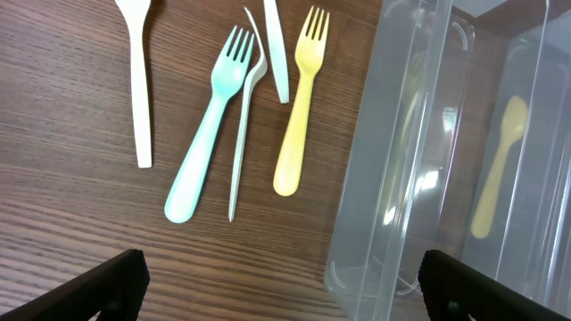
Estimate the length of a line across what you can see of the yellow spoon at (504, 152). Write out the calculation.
Real size ≈ 16.3 cm
Opposite edges: (479, 238), (521, 98)
Size in the image = √((521 − 479)² + (238 − 98)²) = 146 px
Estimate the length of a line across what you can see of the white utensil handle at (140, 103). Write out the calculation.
Real size ≈ 9.9 cm
Opposite edges: (135, 33), (145, 167)
Size in the image = √((145 − 135)² + (167 − 33)²) = 134 px
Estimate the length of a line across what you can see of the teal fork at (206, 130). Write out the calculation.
Real size ≈ 15.6 cm
Opposite edges: (172, 221), (242, 38)
Size in the image = √((242 − 172)² + (221 − 38)²) = 196 px
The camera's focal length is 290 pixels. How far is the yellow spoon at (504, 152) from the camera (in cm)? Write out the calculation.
Depth = focal length × real size ÷ size in the image = 290 × 16.3 ÷ 146 = 32.4 cm
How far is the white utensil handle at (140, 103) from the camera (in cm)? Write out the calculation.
Depth = focal length × real size ÷ size in the image = 290 × 9.9 ÷ 134 = 21.4 cm
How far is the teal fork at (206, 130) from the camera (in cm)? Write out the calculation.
Depth = focal length × real size ÷ size in the image = 290 × 15.6 ÷ 196 = 23.1 cm
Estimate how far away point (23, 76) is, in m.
0.198
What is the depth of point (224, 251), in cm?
23.7
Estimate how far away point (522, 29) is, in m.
0.297
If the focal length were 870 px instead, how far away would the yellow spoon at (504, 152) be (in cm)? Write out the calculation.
Depth = focal length × real size ÷ size in the image = 870 × 16.3 ÷ 146 = 97.1 cm
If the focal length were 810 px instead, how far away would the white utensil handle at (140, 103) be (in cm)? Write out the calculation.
Depth = focal length × real size ÷ size in the image = 810 × 9.9 ÷ 134 = 59.8 cm
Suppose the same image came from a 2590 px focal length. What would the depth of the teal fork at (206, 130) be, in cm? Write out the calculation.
Depth = focal length × real size ÷ size in the image = 2590 × 15.6 ÷ 196 = 206.1 cm
